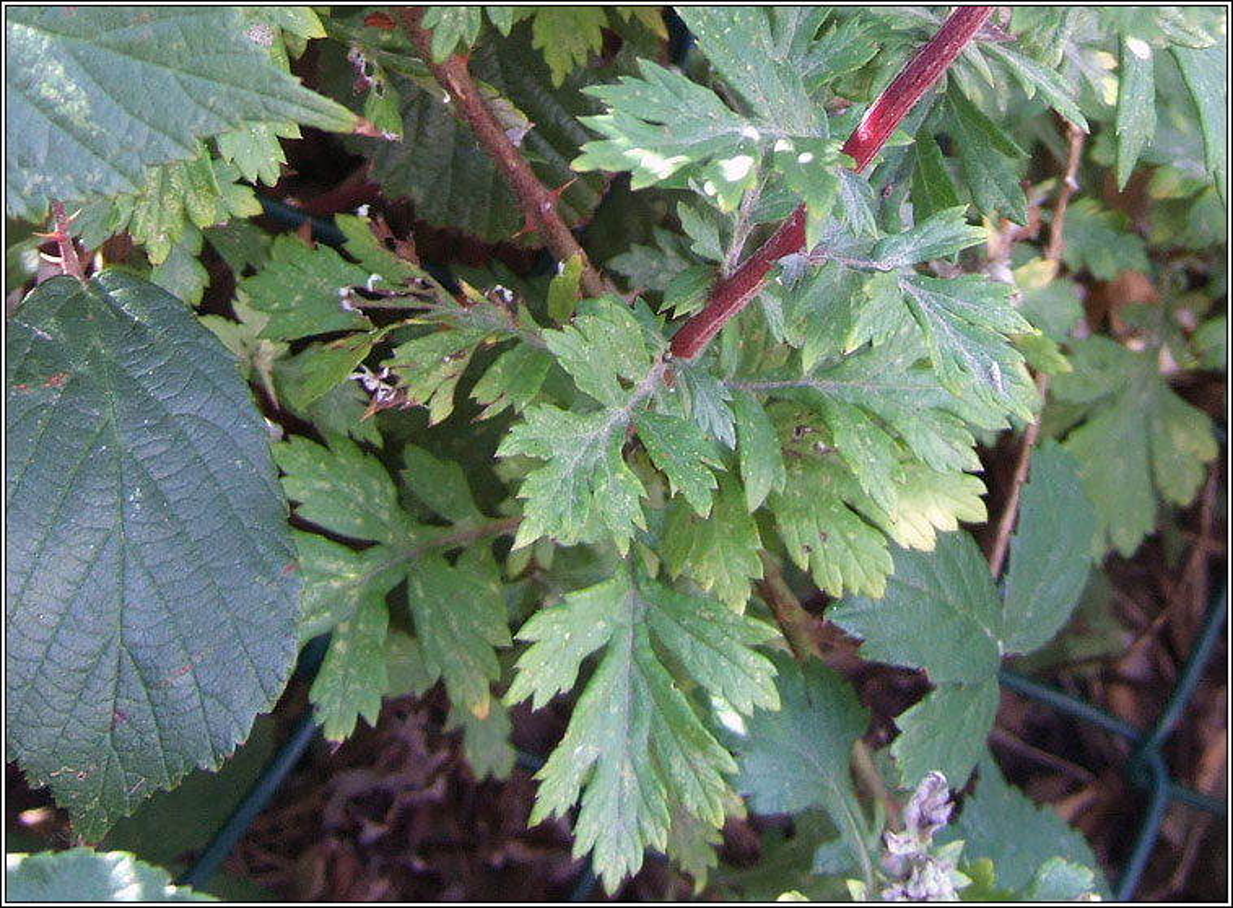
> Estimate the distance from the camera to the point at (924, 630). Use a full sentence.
The estimated depth of the point at (924, 630) from the camera is 11.6 in.
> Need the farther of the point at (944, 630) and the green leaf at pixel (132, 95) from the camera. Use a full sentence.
Between the point at (944, 630) and the green leaf at pixel (132, 95), the one lying at greater depth is the point at (944, 630).
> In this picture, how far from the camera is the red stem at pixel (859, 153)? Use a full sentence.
Measured from the camera, the red stem at pixel (859, 153) is 8.1 in away.
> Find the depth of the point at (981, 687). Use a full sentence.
Measured from the camera, the point at (981, 687) is 12.0 in away.
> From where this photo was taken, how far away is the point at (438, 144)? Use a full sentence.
Seen from the camera, the point at (438, 144) lies at a depth of 10.9 in.
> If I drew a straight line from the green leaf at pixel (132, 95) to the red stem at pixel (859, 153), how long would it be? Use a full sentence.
The vector from the green leaf at pixel (132, 95) to the red stem at pixel (859, 153) has a length of 3.7 in.
